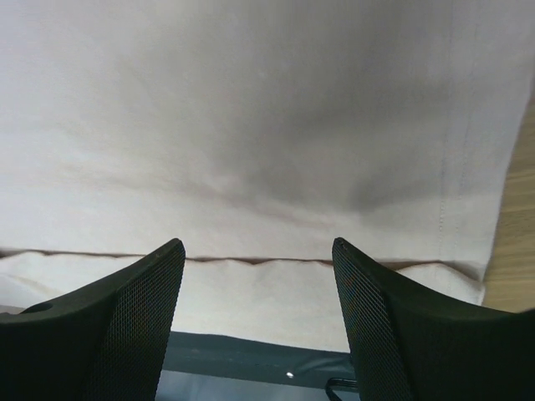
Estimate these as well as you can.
Question: how far ahead along the gripper direction is the cloth located at column 244, row 129
[mm] Number only.
Answer: 33

Question: is it lined up with the cloth located at column 244, row 129 within 24 millimeters or not
(Y/N)
Answer: N.

